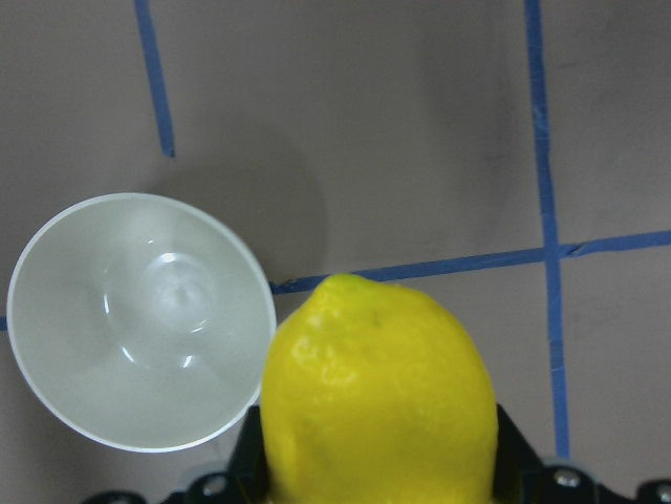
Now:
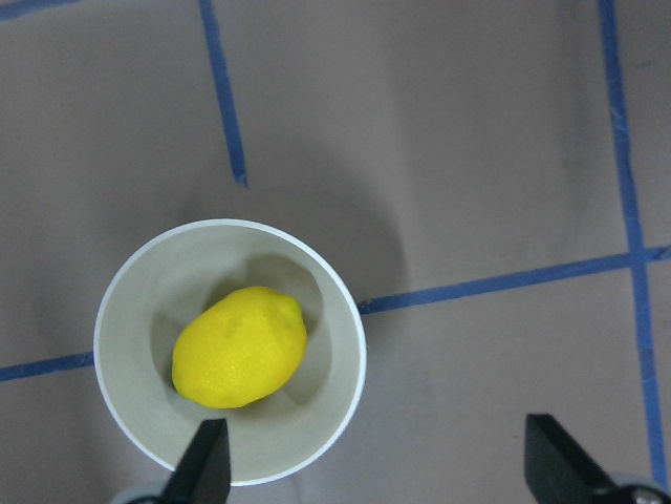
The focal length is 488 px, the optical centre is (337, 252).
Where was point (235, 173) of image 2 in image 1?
[163, 145]
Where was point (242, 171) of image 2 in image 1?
[170, 144]
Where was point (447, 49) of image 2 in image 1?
[379, 38]
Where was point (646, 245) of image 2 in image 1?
[561, 241]
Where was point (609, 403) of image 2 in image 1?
[518, 389]
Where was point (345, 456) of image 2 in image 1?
hidden
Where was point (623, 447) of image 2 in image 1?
[529, 432]
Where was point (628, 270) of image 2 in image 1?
[543, 264]
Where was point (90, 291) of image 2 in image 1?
[16, 258]
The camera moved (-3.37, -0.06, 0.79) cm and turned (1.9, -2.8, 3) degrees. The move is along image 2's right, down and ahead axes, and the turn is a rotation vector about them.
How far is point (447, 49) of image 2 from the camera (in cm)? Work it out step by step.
Same point in image 1: (379, 38)
Lens distortion: small
With the camera's turn undone = (379, 38) rotated by (-1.9, 2.8, -3) degrees = (392, 54)
Parallax in x = 392 − 447 = -55 px
Pixels from centre = 392 − 337 = 55 px
Depth = (focal length × move right − pixels from centre × move ahead) / parallax = (488 × (-3.37) − 55 × 0.79) / (-55) = (-1644.56 − 43.45) / (-55) = -1688.01 / (-55) = 30.7 cm
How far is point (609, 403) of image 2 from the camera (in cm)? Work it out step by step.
Same point in image 1: (518, 389)
Lens distortion: small
With the camera's turn undone = (518, 389) rotated by (-1.9, 2.8, -3) degrees = (555, 399)
Parallax in x = 555 − 609 = -54 px
Pixels from centre = 555 − 337 = 218 px
Depth = (focal length × move right − pixels from centre × move ahead) / parallax = (488 × (-3.37) − 218 × 0.79) / (-54) = (-1644.56 − 172.22) / (-54) = -1816.78 / (-54) = 33.6 cm
